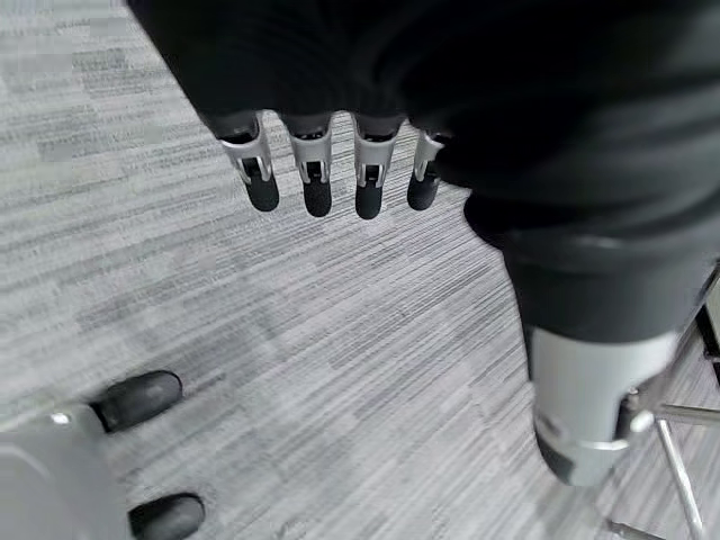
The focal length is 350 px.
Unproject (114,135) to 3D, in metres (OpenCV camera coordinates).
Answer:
(-0.414, -0.253, 0.578)

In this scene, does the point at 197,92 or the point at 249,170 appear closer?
the point at 197,92

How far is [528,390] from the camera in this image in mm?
974

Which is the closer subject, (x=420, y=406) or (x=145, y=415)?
(x=145, y=415)

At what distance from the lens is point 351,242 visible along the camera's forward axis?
0.757 m

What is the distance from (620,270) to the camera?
0.165 feet

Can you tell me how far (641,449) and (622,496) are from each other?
0.653 ft

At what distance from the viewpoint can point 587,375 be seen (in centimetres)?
6.3

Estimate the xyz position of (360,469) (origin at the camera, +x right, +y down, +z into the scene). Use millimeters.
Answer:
(-14, 352, 694)

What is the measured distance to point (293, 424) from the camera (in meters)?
0.644

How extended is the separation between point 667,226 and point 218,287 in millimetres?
645

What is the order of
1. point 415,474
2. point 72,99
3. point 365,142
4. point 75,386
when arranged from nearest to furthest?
point 365,142
point 75,386
point 72,99
point 415,474

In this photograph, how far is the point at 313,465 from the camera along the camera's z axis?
65.2 centimetres

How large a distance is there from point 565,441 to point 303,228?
0.673m

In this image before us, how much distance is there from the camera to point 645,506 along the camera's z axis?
3.846 ft

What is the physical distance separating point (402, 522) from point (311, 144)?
790 mm

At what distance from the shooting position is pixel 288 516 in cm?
62.0

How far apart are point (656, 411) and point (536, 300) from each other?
3.331ft

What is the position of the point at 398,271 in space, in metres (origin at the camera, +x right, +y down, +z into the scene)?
(0.072, -0.043, 0.809)

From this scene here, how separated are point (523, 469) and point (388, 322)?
0.551m

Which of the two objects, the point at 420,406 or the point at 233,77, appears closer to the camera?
the point at 233,77

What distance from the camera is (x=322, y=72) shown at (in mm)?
68

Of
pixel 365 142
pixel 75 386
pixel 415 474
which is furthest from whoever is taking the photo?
pixel 415 474
